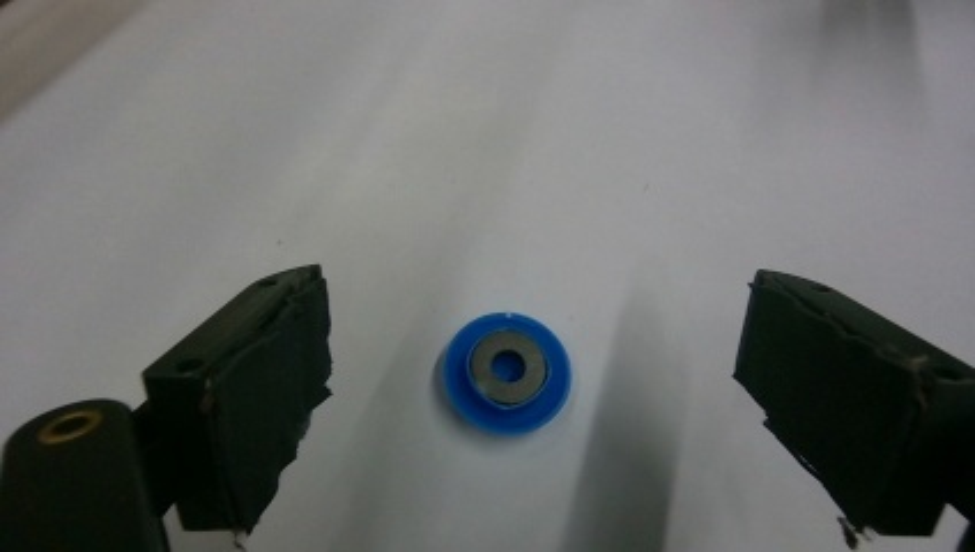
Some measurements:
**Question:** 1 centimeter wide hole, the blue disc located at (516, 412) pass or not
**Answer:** no

